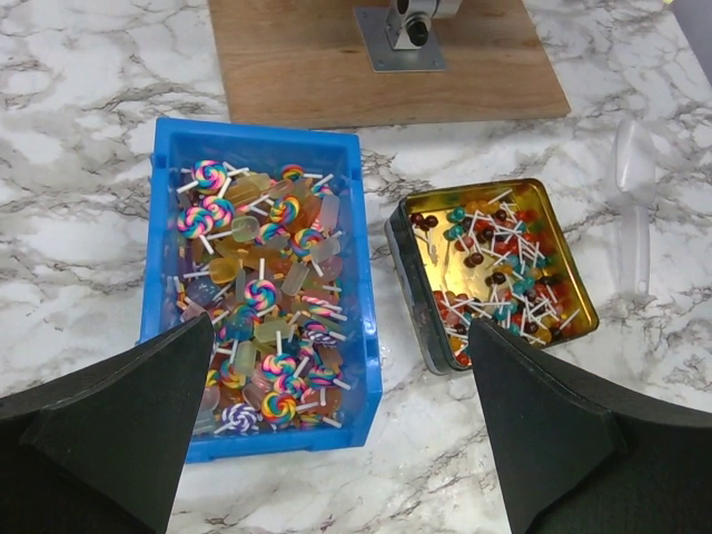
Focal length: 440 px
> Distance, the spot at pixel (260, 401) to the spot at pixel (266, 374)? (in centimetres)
around 2.0 centimetres
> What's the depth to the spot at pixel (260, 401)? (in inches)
around 13.1 inches
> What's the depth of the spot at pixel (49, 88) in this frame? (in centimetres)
around 41.3 centimetres
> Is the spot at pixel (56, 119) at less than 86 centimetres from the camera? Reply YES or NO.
YES
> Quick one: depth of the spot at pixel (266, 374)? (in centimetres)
around 34.0 centimetres
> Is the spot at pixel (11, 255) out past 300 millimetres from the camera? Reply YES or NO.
YES
